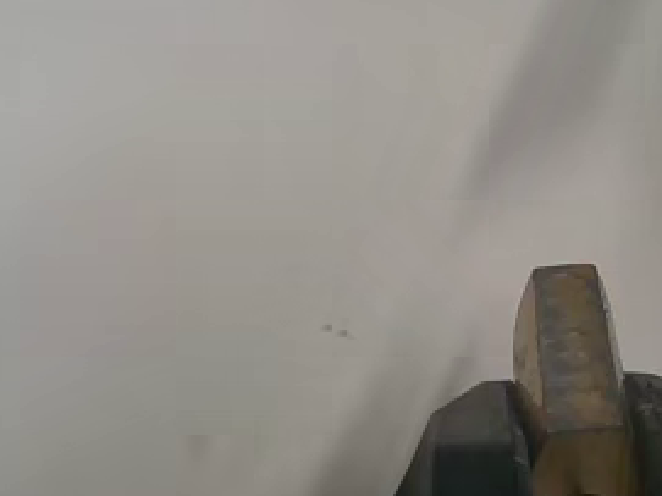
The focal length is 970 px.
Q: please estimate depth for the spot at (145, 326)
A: 14.5 cm
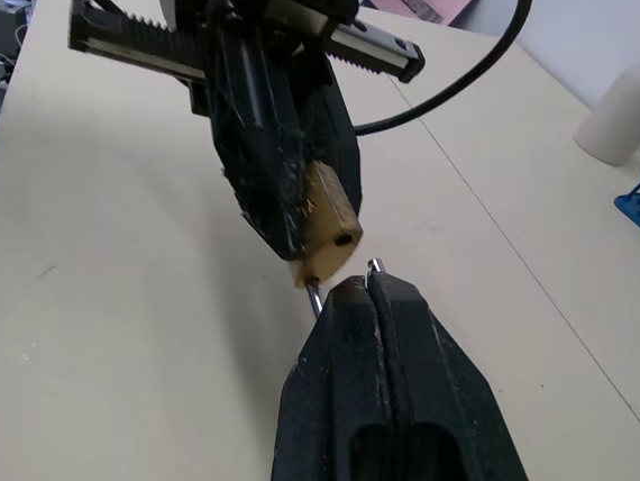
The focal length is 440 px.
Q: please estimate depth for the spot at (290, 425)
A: 6.0 cm
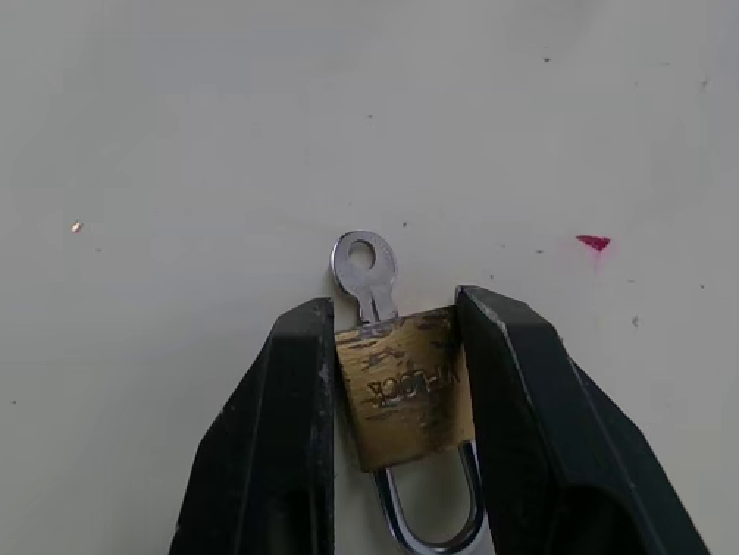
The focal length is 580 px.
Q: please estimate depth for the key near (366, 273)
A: 10.6 cm
